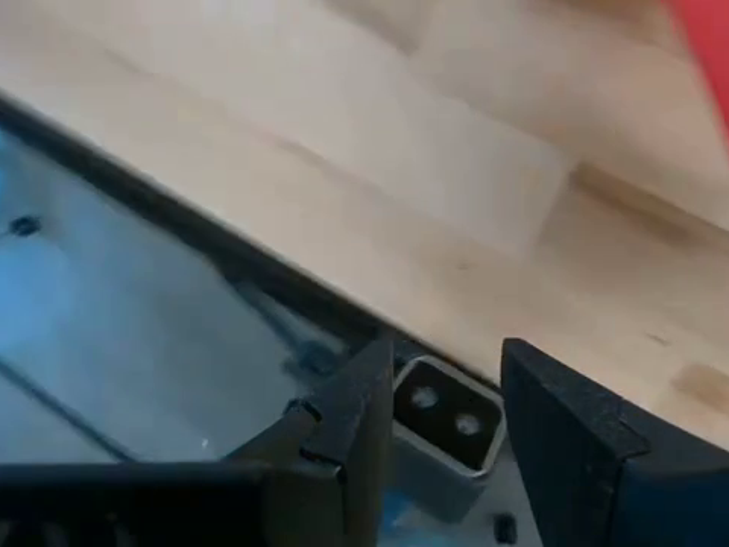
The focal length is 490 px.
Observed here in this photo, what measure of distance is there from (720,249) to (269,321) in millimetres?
187

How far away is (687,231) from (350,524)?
0.497 ft

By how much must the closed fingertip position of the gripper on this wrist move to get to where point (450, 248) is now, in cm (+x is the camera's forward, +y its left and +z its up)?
(8.7, -1.5, 2.9)

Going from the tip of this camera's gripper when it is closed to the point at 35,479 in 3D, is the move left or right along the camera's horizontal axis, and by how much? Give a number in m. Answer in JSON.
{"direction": "left", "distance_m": 0.043}

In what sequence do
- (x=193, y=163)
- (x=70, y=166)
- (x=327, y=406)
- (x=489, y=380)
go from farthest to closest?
(x=70, y=166)
(x=193, y=163)
(x=489, y=380)
(x=327, y=406)

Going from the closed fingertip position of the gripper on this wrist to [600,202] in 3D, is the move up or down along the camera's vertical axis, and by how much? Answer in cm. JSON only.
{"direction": "up", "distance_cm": 4.4}

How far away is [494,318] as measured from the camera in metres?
0.195

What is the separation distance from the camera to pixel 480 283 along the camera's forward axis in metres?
0.193

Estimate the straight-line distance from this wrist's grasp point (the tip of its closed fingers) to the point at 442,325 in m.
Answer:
0.100

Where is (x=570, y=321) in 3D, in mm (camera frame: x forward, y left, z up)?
(182, -79, -18)

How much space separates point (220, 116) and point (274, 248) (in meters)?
0.063

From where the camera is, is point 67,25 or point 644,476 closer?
point 644,476

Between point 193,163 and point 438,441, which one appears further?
point 193,163

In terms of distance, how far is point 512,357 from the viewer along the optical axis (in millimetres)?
93

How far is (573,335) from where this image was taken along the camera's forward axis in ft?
0.601

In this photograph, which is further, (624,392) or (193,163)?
(193,163)

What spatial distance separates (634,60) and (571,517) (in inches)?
5.61

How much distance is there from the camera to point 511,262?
18.6 cm

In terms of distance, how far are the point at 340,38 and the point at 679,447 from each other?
18.0 cm

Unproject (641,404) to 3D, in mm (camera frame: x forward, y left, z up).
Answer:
(179, -106, -50)

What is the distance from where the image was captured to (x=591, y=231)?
6.68 inches

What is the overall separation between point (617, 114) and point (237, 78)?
15.3 centimetres

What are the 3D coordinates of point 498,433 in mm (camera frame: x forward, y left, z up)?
(176, -49, -59)

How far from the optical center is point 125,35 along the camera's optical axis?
0.236m

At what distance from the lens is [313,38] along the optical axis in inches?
7.68

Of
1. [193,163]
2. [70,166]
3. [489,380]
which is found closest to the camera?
[489,380]

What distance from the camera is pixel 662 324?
0.551 feet
